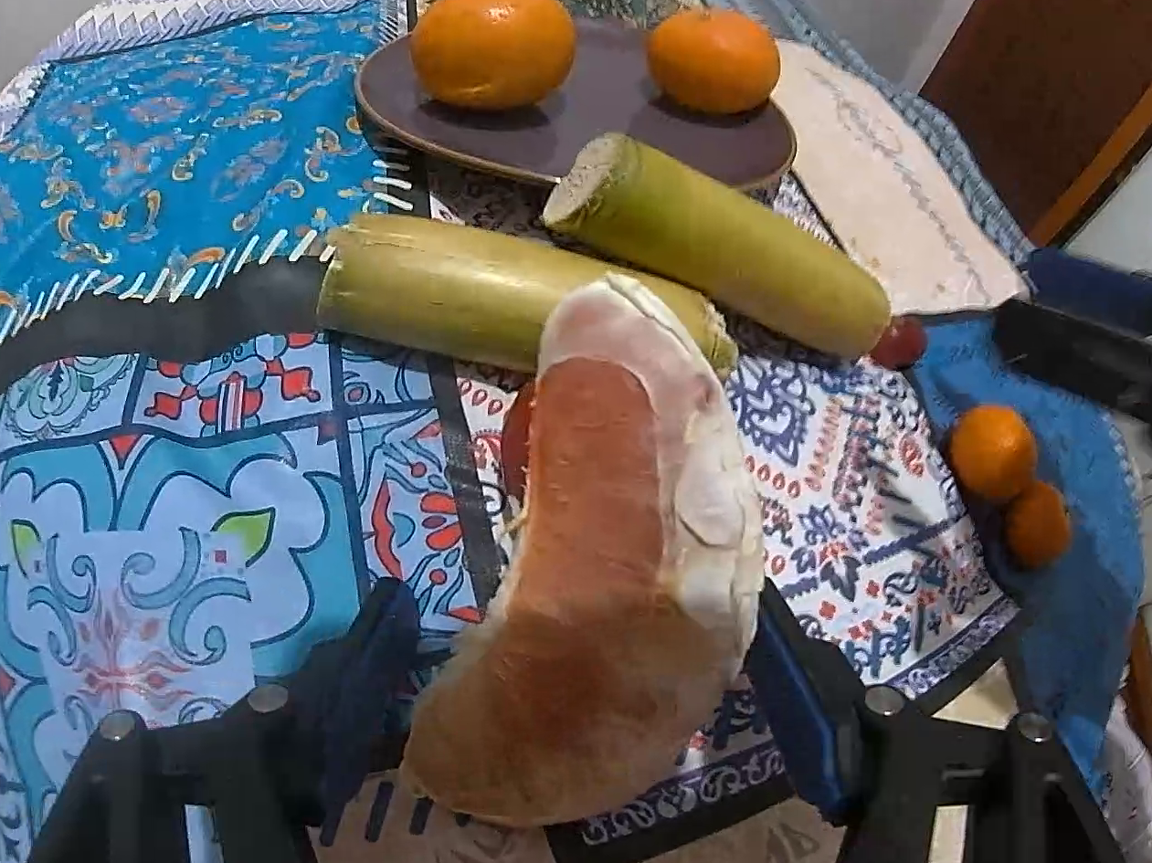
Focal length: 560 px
The true width of the peeled pomelo wedge is 4.5 centimeters.
Looking through the camera, the peeled pomelo wedge is about 9.0 centimeters away.
